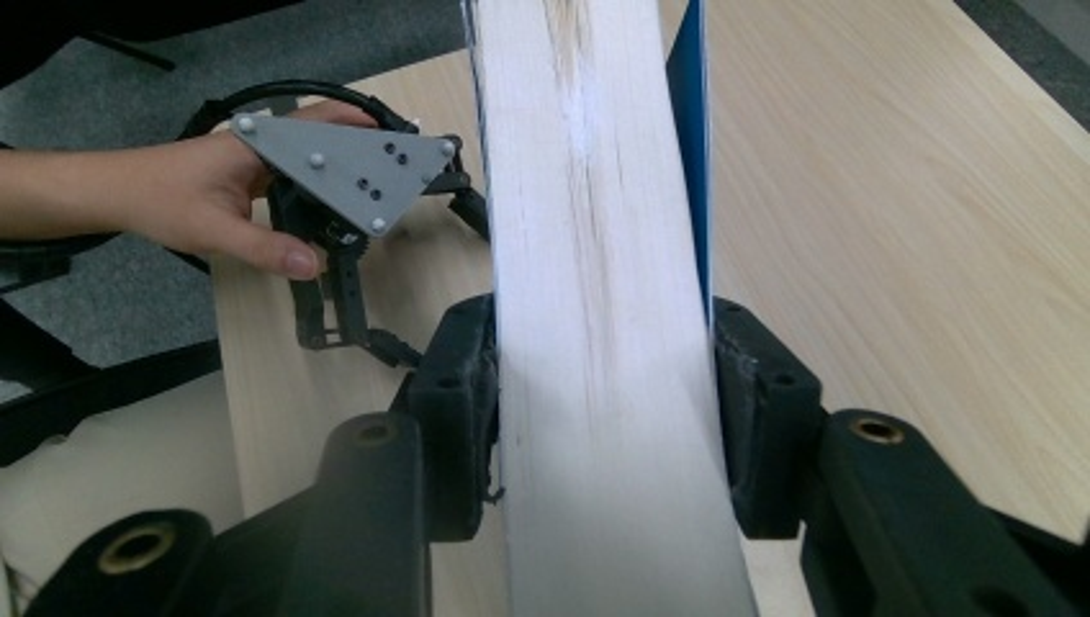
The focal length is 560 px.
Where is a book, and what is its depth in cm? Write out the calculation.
Pixel: (597, 335)
Edges: (497, 317), (699, 301)
Size in the image = √((699 - 497)² + (317 - 301)²) = 203 px
Real size ≈ 3.3 cm
Distance = focal length × real size / size in the image = 560 × 3.3 / 203 = 9.1 cm
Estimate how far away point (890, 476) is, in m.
0.061
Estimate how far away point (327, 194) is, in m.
0.231
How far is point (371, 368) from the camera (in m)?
0.340
